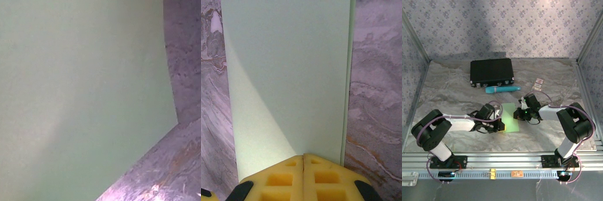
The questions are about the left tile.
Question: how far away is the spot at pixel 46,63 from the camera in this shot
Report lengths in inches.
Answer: around 3.8 in

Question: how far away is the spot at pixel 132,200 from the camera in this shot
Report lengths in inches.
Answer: around 6.3 in

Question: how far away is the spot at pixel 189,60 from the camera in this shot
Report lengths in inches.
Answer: around 6.7 in

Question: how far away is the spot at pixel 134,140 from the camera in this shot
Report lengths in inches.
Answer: around 5.8 in

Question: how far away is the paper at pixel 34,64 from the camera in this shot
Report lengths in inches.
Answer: around 3.6 in

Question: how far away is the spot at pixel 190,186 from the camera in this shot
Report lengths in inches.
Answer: around 8.6 in

